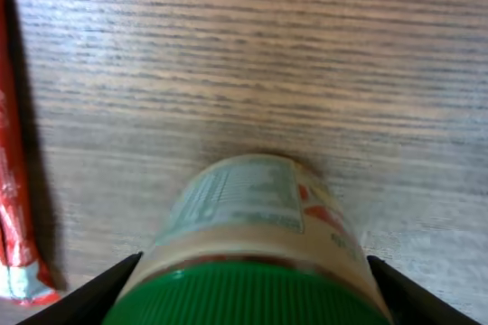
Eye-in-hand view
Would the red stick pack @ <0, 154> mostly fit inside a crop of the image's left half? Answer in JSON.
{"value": "yes"}

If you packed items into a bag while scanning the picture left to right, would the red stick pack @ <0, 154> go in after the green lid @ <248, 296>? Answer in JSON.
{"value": "no"}

